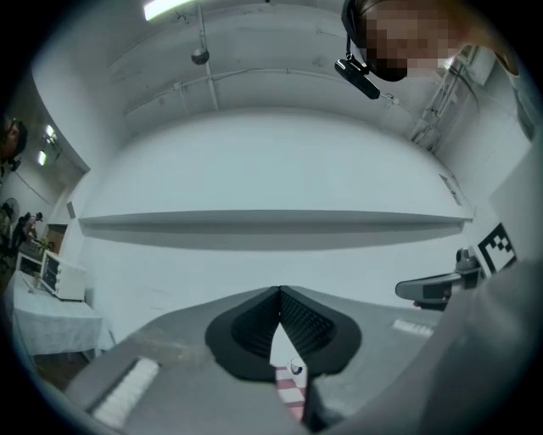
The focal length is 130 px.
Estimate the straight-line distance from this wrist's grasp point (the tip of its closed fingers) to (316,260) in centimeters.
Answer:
58.5

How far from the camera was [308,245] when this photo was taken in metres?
0.670

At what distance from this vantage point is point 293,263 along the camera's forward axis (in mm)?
621

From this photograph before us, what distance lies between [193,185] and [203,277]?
50.4 centimetres

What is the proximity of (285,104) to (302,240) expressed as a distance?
1.733 m

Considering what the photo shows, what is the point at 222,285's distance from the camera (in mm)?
556

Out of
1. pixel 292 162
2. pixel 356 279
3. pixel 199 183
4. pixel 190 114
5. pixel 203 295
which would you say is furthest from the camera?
pixel 190 114

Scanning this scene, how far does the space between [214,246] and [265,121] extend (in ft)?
4.059

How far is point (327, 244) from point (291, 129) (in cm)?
100.2

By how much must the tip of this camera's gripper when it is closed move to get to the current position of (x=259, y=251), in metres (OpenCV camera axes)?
(-0.085, 0.114, 0.537)

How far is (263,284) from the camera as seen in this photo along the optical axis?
57.1 centimetres

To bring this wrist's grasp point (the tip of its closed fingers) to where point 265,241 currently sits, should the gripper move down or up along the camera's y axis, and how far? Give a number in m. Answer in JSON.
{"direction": "down", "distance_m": 0.064}

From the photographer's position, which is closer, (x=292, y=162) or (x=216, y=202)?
(x=216, y=202)

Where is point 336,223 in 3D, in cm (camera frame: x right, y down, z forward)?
(37.0, 2.0, 71.4)

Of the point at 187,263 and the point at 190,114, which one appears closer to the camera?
the point at 187,263

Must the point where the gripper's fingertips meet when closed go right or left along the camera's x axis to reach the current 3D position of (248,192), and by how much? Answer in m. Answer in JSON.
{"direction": "left", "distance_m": 0.138}

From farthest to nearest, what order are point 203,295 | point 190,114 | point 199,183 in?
1. point 190,114
2. point 199,183
3. point 203,295

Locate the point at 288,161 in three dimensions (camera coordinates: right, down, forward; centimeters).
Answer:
(9.3, -36.8, 75.5)

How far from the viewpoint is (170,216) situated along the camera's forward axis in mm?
605

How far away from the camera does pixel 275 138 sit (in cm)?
89.6

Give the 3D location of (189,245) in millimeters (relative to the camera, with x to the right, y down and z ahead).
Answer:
(-479, 149, 641)

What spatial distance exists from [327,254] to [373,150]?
3.525ft

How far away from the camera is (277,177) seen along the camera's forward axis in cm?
67.8

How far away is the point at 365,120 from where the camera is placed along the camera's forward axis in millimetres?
1362

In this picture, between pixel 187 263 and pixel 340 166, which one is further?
pixel 340 166

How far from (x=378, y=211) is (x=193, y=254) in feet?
3.438

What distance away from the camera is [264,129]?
3.217ft
